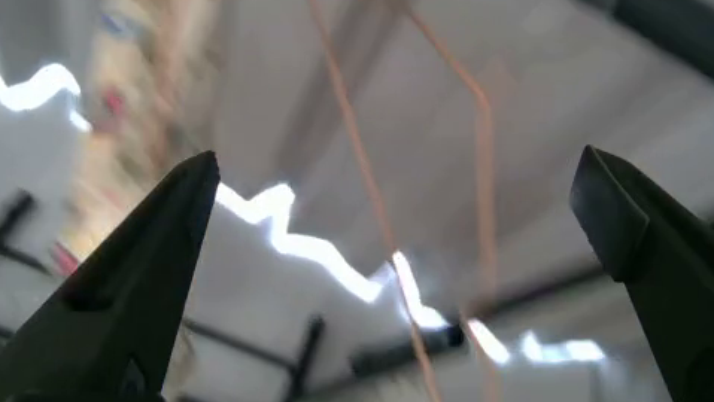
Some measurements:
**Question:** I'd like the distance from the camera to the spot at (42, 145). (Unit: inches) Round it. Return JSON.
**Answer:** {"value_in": 43}

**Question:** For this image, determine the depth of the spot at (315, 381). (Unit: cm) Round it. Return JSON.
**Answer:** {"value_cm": 112}

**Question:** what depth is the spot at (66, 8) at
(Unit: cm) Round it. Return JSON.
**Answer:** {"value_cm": 85}

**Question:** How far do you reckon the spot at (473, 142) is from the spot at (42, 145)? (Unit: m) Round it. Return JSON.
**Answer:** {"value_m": 0.96}

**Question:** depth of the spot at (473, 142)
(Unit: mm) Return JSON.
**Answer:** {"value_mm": 776}

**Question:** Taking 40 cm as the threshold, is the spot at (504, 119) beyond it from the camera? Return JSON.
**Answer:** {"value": true}

